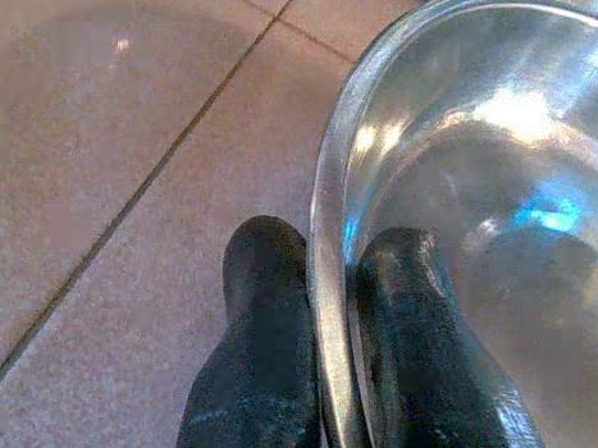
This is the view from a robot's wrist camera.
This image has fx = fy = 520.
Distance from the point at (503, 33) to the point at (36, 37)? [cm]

13.5 cm

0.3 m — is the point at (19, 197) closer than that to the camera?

yes

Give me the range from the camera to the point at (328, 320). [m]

0.072 m

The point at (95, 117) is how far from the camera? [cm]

14.4 cm

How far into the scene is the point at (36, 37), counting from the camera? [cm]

15.4 cm

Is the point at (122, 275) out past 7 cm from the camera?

yes

